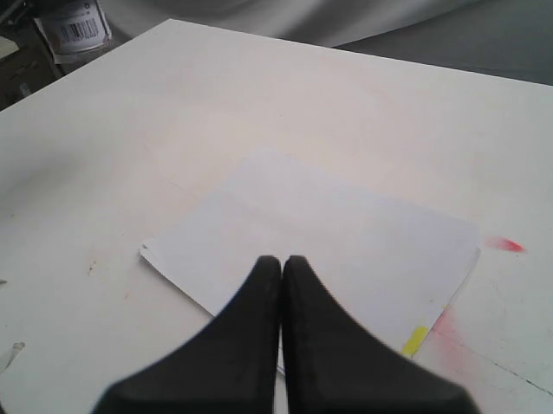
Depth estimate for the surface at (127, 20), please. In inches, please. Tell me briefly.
That's 66.4 inches.
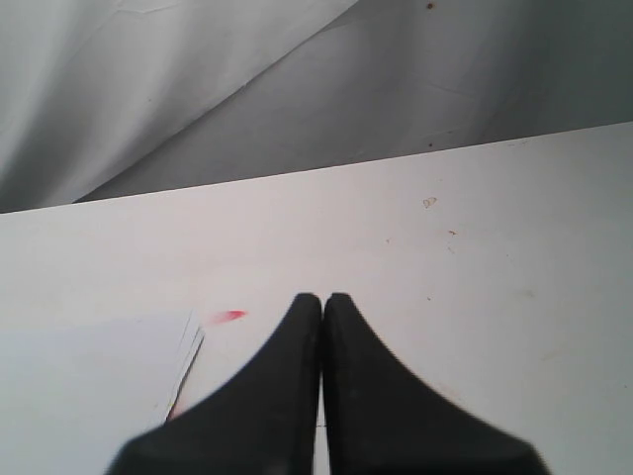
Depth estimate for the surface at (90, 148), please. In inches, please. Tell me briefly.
That's 38.3 inches.
